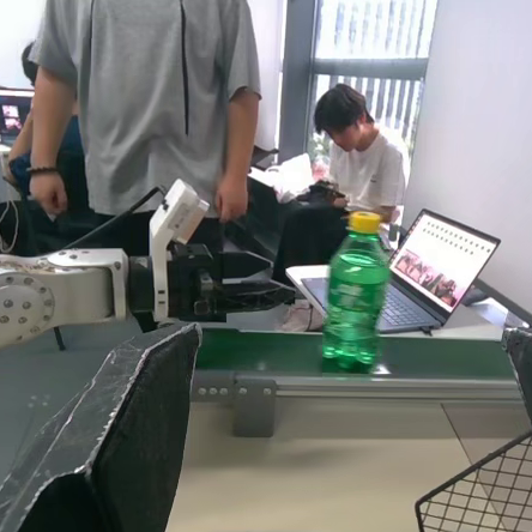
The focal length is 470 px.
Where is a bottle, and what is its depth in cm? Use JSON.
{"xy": [354, 295], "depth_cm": 46.7}
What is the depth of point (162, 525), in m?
0.076
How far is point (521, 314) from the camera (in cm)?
107.1
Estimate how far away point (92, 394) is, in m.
0.069
